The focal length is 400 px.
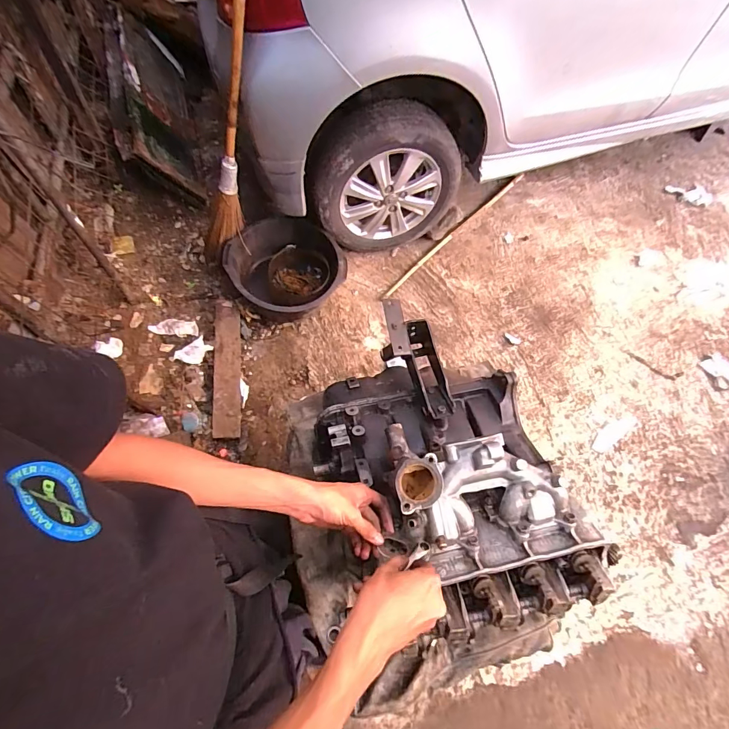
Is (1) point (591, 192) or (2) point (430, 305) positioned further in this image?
(1) point (591, 192)

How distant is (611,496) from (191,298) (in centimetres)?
169.9

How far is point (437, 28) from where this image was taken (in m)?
1.065

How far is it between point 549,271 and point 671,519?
3.304ft

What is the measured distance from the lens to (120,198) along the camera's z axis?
158.2 centimetres

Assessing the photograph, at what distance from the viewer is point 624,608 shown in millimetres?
1216

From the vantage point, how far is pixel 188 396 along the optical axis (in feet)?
4.527

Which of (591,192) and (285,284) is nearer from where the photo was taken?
(285,284)

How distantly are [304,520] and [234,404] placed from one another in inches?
39.85

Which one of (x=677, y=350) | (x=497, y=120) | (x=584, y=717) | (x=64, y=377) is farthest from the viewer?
(x=677, y=350)

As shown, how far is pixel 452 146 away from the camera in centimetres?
140.9

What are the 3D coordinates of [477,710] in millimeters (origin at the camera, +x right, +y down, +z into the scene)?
(314, 967, 1106)

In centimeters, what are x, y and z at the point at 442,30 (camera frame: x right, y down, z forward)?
(20.4, -88.1, 107.2)

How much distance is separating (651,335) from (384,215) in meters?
1.147

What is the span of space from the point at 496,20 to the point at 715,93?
34.59 inches

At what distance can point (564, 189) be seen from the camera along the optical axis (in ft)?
6.184

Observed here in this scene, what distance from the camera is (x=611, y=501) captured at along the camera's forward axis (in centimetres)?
136.0

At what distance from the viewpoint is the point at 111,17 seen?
1.743 meters

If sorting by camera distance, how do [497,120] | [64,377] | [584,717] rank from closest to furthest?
1. [64,377]
2. [584,717]
3. [497,120]

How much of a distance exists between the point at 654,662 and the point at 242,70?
2017 millimetres

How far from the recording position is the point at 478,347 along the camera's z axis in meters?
1.604

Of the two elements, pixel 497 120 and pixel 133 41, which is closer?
pixel 497 120

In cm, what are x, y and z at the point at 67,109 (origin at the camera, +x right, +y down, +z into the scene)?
(-102.5, -87.7, 133.7)
